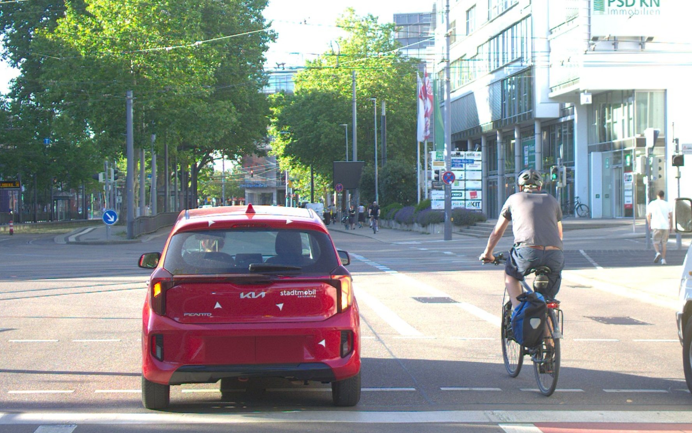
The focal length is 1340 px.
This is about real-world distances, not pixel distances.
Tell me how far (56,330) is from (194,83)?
47724mm

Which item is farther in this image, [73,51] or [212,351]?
[73,51]

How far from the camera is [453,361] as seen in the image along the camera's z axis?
13.0m

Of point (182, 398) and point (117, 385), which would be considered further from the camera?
point (117, 385)

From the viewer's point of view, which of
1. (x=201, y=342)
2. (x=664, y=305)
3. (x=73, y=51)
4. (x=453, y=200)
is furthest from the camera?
(x=453, y=200)

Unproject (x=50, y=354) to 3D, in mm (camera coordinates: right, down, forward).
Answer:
(-2973, 1377, 13460)

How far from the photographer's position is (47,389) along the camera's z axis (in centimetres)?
1096

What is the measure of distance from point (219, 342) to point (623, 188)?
62.8 meters

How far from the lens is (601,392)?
11045mm

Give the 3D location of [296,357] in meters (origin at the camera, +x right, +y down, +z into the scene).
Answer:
(-0.34, 0.97, 9.30)

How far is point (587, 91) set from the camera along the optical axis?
2797 inches

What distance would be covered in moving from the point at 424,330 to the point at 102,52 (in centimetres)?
4963

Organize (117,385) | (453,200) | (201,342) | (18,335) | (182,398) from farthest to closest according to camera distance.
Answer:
(453,200) → (18,335) → (117,385) → (182,398) → (201,342)

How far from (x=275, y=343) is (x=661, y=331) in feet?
28.0

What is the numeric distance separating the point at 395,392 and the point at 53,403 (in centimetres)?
269

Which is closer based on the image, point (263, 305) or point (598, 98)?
point (263, 305)

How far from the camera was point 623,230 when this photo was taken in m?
59.9

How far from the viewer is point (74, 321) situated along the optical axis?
17.1m

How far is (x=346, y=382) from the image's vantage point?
924cm

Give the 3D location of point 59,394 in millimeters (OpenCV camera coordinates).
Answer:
(-2282, 1408, 10646)

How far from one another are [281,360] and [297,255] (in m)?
0.74

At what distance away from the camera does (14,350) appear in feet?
45.2

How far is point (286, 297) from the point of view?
30.3 feet
